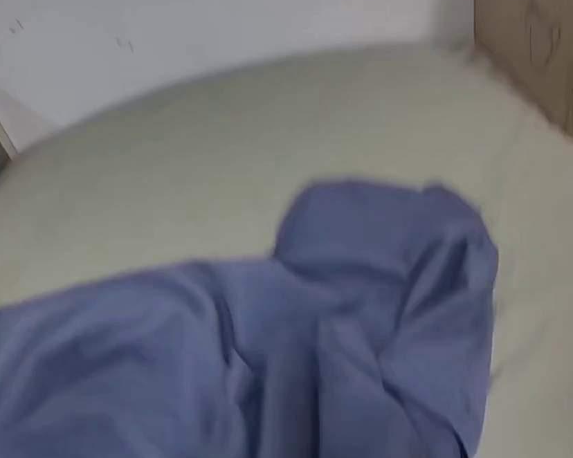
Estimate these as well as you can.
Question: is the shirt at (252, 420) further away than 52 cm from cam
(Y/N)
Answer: N

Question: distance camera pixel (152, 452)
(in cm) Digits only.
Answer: 23.6

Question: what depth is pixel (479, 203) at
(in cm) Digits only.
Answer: 37.0

